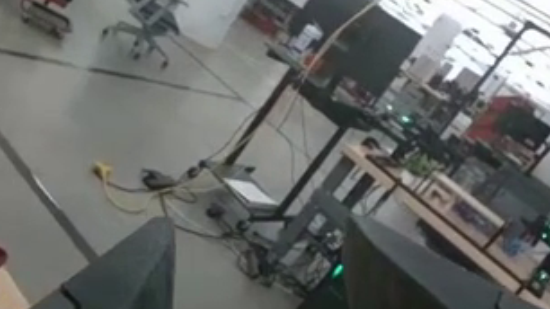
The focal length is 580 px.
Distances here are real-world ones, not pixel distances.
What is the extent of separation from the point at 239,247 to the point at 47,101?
1.417 m

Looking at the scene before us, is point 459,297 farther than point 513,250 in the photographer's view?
No

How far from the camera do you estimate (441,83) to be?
3.797m

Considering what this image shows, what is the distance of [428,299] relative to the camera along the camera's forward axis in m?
0.078

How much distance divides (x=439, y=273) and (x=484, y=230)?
3014 millimetres

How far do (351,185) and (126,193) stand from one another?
1243 millimetres

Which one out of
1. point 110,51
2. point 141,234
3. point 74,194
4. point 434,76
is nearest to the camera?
point 141,234

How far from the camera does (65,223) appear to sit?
249.7 cm

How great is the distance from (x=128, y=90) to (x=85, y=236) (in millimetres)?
1979

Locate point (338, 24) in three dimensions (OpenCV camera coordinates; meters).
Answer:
(0.348, -0.736, 3.338)

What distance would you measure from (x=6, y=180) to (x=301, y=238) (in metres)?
1.702

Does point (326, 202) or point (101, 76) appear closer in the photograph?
point (326, 202)

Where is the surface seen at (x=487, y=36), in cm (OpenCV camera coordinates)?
(151.7, -85.4, 439.1)

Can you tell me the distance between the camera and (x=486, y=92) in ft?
12.490

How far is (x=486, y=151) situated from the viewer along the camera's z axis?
3.382 meters

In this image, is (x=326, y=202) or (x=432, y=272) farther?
(x=326, y=202)

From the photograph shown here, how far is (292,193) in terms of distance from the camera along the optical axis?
3.655 meters

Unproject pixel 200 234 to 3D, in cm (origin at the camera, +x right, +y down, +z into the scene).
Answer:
(-41.4, 43.4, 316.7)

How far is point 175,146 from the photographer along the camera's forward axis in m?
3.937

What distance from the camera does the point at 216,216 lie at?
11.330 ft

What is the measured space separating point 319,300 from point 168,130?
5.728 feet

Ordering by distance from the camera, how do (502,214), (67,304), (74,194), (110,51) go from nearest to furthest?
(67,304)
(74,194)
(502,214)
(110,51)

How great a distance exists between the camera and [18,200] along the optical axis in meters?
2.430
